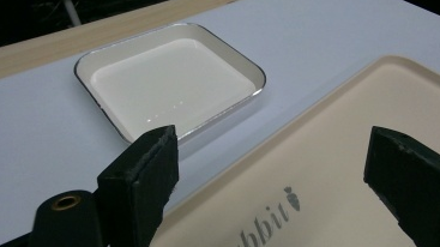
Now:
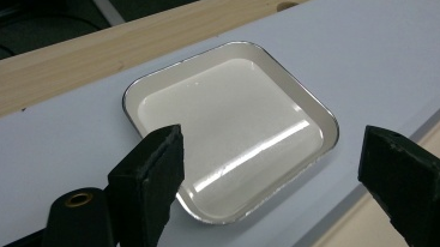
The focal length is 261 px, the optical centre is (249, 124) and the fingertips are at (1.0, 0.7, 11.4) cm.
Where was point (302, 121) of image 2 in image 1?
[237, 78]
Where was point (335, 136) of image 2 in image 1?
[262, 82]
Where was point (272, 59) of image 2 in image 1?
[212, 34]
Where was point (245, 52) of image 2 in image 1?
[188, 32]
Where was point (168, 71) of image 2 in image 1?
[117, 47]
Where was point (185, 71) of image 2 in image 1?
[133, 48]
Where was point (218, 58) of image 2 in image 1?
[164, 38]
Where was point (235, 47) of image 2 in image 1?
[180, 28]
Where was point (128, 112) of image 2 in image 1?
[82, 79]
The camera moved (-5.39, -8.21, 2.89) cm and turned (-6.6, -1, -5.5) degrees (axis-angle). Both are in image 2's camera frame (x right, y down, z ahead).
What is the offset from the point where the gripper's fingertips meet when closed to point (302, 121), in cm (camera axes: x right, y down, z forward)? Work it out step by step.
Same point in image 1: (237, 78)
Lens distortion: small
Without the rotation = (237, 78) rotated by (6.6, 1, 5.5) degrees = (247, 46)
Parallax in y = 46 - 121 = -75 px
Pixels from centre = 46 - 124 = -78 px
Depth = (focal length * move down - pixels from centre * move ahead) / parallax = (261 * (-8.21) - (-78) * 2.89) / (-75) = (-2142.81 - (-225.42)) / (-75) = -1917.39 / (-75) = 25.6 cm
Right of the camera = (x - centre x) * depth / focal length = (302 - 249) * 25.6 / 261 = 5.2 cm
Down from the camera = (y - centre y) * depth / focal length = (121 - 124) * 25.6 / 261 = -0.3 cm
From the fingertips = (right, down, depth) - fingertips = (5.2, -0.3, 25.6) - (1.0, 0.7, 11.4) = (4.2, -1.0, 14.2) cm
Would closing now pinch that exact spot? no
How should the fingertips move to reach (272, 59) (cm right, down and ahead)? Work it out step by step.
Same point in image 1: (212, 34)
Lens distortion: small
Without the rotation = (212, 34) rotated by (6.6, 1, 5.5) degrees = (226, -4)
Parallax in y = -4 - 59 = -63 px
Pixels from centre = -4 - 124 = -128 px
Depth = (focal length * move down - pixels from centre * move ahead) / parallax = (261 * (-8.21) - (-128) * 2.89) / (-63) = (-2142.81 - (-369.92)) / (-63) = -1772.89 / (-63) = 28.1 cm
Right of the camera = (x - centre x) * depth / focal length = (272 - 249) * 28.1 / 261 = 2.5 cm
Down from the camera = (y - centre y) * depth / focal length = (59 - 124) * 28.1 / 261 = -7.0 cm
From the fingertips = (right, down, depth) - fingertips = (2.5, -7.0, 28.1) - (1.0, 0.7, 11.4) = (1.5, -7.7, 16.7) cm
Would closing now pinch that exact spot? no
